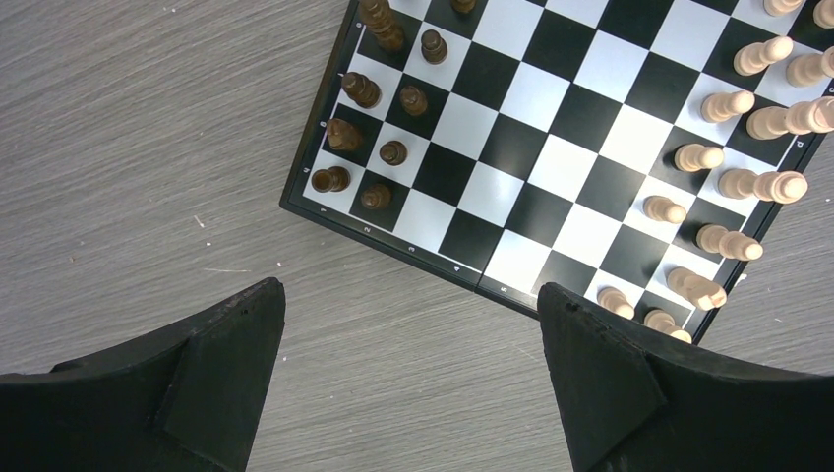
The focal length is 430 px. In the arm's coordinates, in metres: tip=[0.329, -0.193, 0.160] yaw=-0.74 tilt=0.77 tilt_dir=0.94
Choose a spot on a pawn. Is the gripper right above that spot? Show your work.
Pawn: at (696, 156)
Where the gripper would land: (433, 245)
Offset right in the picture: about 0.145 m
Offset up in the picture: about 0.054 m
Picture right, in the arm's axes = (cos(yaw), sin(yaw)) = (cos(-0.74), sin(-0.74)) = (0.738, -0.674)
Picture up, in the arm's axes = (-sin(yaw), cos(yaw)) = (0.674, 0.738)
Move = offset right * picture right + offset up * picture up = 0.145 * (0.738, -0.674) + 0.054 * (0.674, 0.738) = (0.143, -0.058) m
Goal = tip + move = (0.329, -0.193) + (0.143, -0.058) = (0.472, -0.251) m
Length of the move = sqrt(0.143^2 + (-0.058)^2) = 0.154 m
Lined up (within 0.02 m)? 0.154 >= 0.02, so no
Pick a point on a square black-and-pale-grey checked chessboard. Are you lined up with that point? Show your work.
Square black-and-pale-grey checked chessboard: at (571, 83)
Where the gripper would land: (433, 245)
Offset right in the picture: about 0.081 m
Offset up in the picture: about 0.097 m
Picture right, in the arm's axes = (cos(yaw), sin(yaw)) = (cos(-0.74), sin(-0.74)) = (0.738, -0.674)
Picture up, in the arm's axes = (-sin(yaw), cos(yaw)) = (0.674, 0.738)
Move = offset right * picture right + offset up * picture up = 0.081 * (0.738, -0.674) + 0.097 * (0.674, 0.738) = (0.125, 0.017) m
Goal = tip + move = (0.329, -0.193) + (0.125, 0.017) = (0.454, -0.176) m
Length of the move = sqrt(0.125^2 + 0.017^2) = 0.126 m
Lined up (within 0.02 m)? 0.126 >= 0.02, so no
